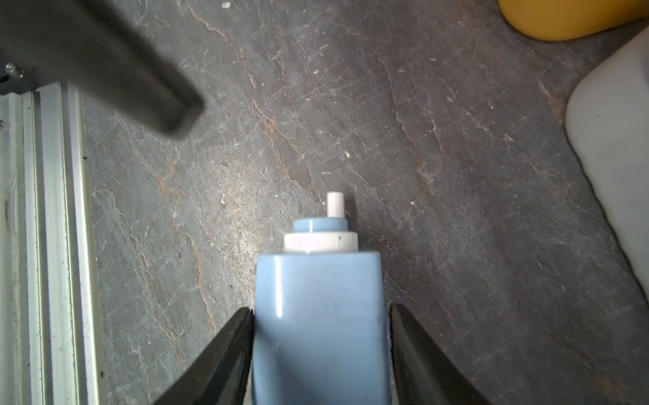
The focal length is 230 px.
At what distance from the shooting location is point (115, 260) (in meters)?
0.185

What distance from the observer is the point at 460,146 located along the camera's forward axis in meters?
0.165

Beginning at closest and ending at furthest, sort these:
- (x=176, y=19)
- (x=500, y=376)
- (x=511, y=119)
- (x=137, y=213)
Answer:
1. (x=500, y=376)
2. (x=511, y=119)
3. (x=137, y=213)
4. (x=176, y=19)

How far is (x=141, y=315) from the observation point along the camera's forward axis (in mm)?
176

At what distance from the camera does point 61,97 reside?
216mm

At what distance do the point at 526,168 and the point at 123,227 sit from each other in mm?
311

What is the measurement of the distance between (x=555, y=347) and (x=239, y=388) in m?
0.189

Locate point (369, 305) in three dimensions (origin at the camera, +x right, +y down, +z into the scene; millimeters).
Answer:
(18, 36, 79)

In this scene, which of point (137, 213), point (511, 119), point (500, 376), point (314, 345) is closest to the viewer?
point (314, 345)

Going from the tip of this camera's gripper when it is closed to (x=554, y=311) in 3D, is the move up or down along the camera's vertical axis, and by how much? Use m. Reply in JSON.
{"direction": "down", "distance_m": 0.018}

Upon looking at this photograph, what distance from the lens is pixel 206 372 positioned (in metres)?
0.063

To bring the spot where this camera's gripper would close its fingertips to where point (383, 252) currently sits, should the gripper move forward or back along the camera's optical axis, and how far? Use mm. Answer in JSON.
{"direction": "forward", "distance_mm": 66}

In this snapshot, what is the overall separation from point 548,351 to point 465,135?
0.139 m

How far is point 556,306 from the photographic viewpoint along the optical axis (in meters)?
0.145

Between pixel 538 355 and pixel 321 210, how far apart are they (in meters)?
0.163

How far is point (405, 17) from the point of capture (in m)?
0.184

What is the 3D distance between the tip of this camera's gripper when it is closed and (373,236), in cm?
8.2

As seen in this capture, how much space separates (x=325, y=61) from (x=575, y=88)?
0.562 feet

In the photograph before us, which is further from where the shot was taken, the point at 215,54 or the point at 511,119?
the point at 215,54

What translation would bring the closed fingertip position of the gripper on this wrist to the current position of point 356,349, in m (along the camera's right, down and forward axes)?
(0.012, -0.002, -0.018)

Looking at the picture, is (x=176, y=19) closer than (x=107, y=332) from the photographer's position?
No

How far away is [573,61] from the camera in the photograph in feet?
0.536

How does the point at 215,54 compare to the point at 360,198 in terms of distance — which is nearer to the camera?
the point at 360,198

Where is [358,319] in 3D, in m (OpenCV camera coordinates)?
(0.014, 0.040, 0.079)

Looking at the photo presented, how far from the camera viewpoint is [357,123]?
0.177 m

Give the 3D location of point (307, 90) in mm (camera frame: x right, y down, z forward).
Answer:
(-10, -80, 185)

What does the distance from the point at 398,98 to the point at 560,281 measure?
15.7cm
